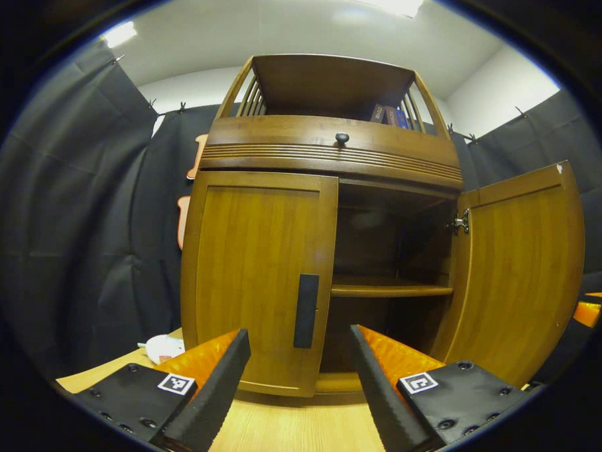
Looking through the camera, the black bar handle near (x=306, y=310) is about 0.31m away.
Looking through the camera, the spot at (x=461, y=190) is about 0.35m away.
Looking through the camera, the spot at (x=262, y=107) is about 0.79m away.
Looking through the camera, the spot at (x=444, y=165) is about 0.36m away.
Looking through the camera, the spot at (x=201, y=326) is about 0.31m away.
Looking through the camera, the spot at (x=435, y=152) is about 0.36m away.
